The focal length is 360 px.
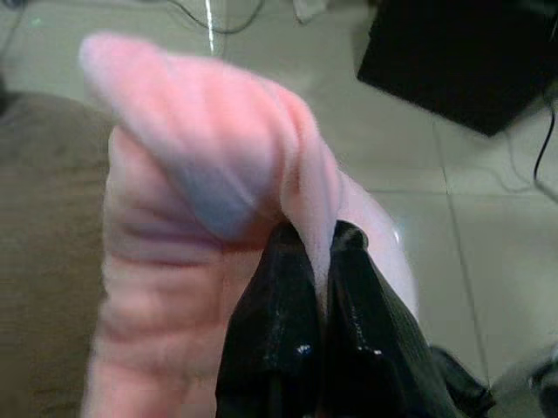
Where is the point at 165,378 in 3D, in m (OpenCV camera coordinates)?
(-0.033, 0.049, 0.102)

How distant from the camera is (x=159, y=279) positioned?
0.10 metres

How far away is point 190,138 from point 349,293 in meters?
0.05

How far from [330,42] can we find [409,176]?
43.4cm

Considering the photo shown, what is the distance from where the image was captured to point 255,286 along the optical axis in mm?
68

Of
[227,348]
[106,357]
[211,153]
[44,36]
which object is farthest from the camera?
[44,36]

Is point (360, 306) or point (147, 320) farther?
point (147, 320)

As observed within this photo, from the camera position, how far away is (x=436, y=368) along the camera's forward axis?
2.47 inches

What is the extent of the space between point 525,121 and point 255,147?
109.7 cm

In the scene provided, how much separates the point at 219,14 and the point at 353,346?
1.09 meters

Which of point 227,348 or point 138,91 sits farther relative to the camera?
point 138,91

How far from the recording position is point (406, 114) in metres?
0.91

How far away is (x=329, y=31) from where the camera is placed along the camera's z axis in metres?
0.98

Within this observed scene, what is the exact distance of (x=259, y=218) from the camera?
0.09m

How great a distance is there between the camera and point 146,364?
10.3 cm

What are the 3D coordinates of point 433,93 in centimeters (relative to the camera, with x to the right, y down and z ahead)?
(38.3, -29.0, 88.1)

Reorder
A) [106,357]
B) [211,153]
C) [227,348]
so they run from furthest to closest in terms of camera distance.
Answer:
[106,357], [211,153], [227,348]

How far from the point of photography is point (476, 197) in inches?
33.11

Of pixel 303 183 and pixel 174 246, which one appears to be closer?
pixel 303 183

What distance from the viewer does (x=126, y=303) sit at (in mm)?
102

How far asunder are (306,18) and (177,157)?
1.05 meters

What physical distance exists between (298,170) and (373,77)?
93.4 centimetres

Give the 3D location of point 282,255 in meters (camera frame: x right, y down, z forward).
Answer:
(0.000, 0.009, 0.070)
